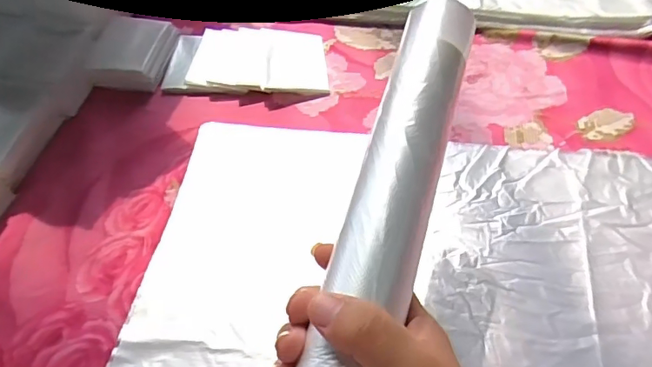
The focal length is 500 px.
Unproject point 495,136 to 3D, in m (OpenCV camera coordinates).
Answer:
(0.144, -0.040, 0.426)

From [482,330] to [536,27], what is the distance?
12.41 inches

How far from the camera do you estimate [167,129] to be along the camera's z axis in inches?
17.78

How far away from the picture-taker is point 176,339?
33.6 cm

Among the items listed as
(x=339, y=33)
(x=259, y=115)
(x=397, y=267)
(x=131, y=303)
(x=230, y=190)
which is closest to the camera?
(x=397, y=267)

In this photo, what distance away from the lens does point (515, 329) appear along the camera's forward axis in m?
0.328

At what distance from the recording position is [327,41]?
51.3 cm

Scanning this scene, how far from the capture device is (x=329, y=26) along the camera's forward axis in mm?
528

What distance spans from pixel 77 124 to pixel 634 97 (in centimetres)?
50.2

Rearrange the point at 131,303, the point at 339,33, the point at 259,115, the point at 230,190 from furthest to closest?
the point at 339,33
the point at 259,115
the point at 230,190
the point at 131,303

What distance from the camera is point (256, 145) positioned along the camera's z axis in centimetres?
43.6

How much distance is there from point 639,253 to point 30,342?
0.428 metres

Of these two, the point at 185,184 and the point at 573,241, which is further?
the point at 185,184

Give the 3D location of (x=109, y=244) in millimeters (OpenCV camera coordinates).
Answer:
(-167, 47, 385)

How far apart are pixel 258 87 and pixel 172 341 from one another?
0.774 ft

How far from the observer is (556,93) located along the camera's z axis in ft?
1.473

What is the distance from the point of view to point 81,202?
0.407m

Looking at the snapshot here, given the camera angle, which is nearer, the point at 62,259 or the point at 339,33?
the point at 62,259

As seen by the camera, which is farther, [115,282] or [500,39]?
[500,39]

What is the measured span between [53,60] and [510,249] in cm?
42.3

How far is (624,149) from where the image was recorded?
40.7cm

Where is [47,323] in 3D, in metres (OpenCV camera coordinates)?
(-0.196, 0.098, 0.351)

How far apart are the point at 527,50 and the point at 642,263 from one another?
233 mm
